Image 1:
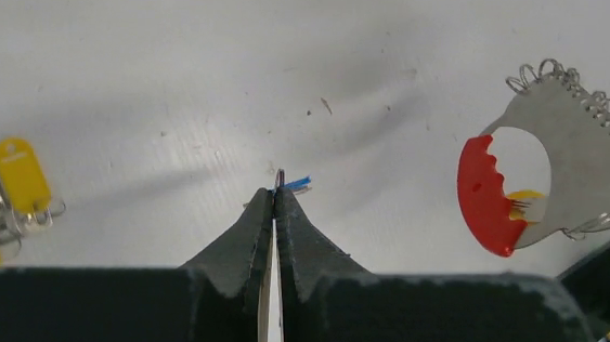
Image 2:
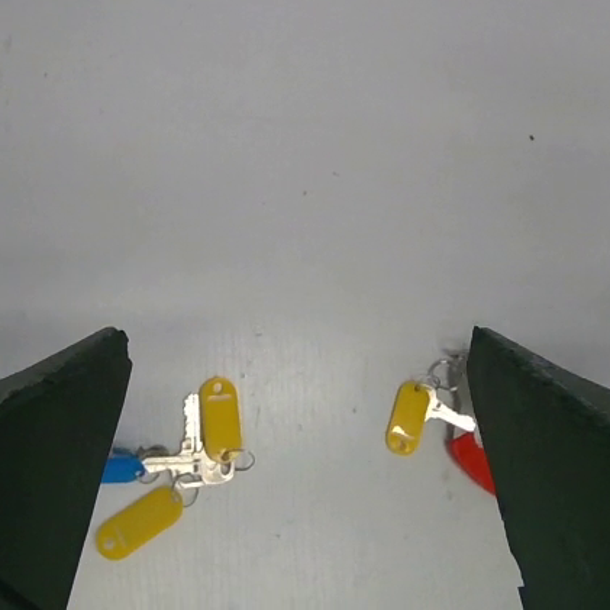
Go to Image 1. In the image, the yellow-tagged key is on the left.
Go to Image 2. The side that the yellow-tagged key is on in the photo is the left.
